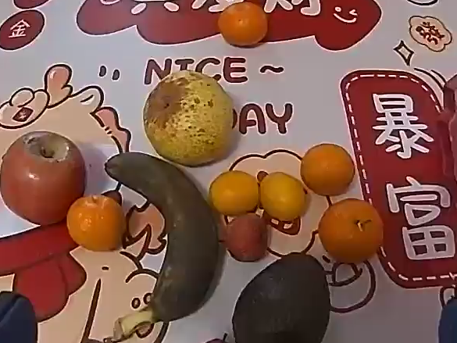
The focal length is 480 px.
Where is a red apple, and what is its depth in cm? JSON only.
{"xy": [42, 175], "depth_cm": 31.5}
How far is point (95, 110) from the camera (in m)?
0.409
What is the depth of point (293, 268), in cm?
29.0
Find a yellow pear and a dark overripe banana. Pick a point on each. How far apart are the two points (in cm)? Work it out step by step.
Yellow pear: pixel (189, 116), depth ~ 33.7 cm
Dark overripe banana: pixel (179, 249), depth ~ 31.2 cm
Offset across the image ~ 8.9 cm
Depth offset = 33.7 - 31.2 = 2.5 cm
Total distance = sqrt(offset across the image**2 + depth offset**2) = sqrt(8.9**2 + 2.5**2) = 9.2 cm
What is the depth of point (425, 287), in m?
0.322
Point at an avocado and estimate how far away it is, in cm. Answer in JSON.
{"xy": [280, 312], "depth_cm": 26.7}
